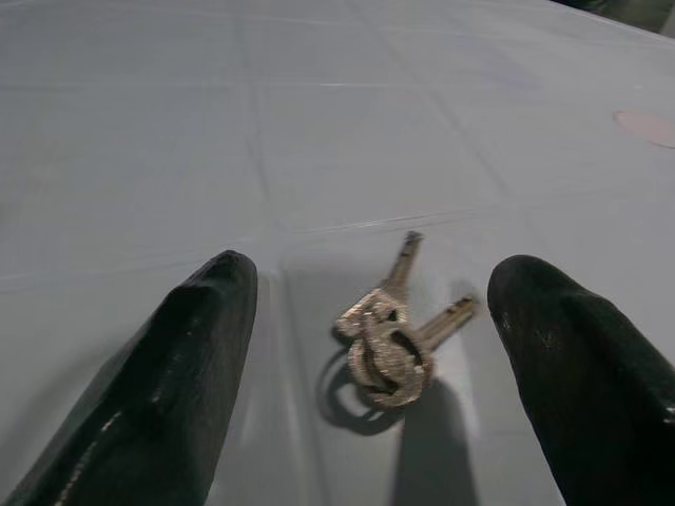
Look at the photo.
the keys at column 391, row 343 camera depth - 4.5 in
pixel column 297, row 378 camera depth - 4.2 in
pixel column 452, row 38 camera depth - 14.1 in
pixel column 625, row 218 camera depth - 7.7 in
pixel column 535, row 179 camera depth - 8.1 in
